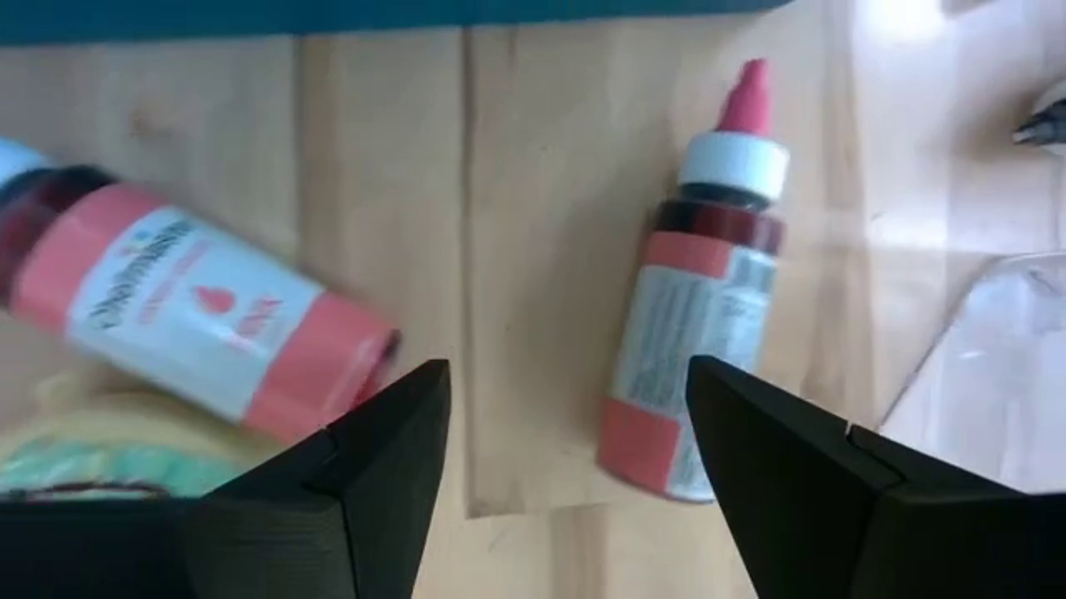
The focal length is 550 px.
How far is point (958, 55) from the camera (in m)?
0.191
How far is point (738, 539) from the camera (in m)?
0.087
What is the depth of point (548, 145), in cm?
15.5
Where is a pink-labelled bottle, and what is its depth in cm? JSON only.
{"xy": [127, 275], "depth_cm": 10.2}
